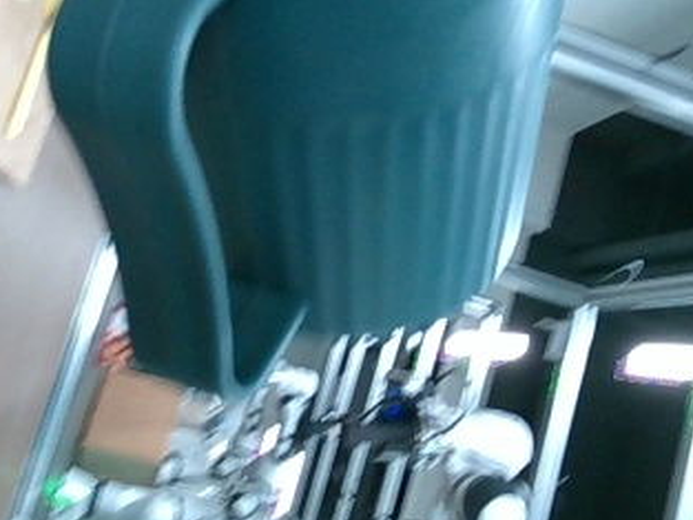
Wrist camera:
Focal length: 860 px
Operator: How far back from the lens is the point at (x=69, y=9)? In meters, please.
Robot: roughly 0.117 metres
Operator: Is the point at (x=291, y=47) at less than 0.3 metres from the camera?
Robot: yes
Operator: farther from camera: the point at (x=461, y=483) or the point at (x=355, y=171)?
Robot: the point at (x=461, y=483)
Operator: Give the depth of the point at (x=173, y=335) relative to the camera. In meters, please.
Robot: roughly 0.146 metres
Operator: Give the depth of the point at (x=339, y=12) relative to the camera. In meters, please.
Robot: roughly 0.132 metres
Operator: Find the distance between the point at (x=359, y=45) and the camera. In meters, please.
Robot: roughly 0.137 metres
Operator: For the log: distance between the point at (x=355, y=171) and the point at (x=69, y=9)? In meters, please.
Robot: roughly 0.057 metres
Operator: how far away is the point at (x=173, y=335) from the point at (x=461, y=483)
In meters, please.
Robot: roughly 1.181 metres
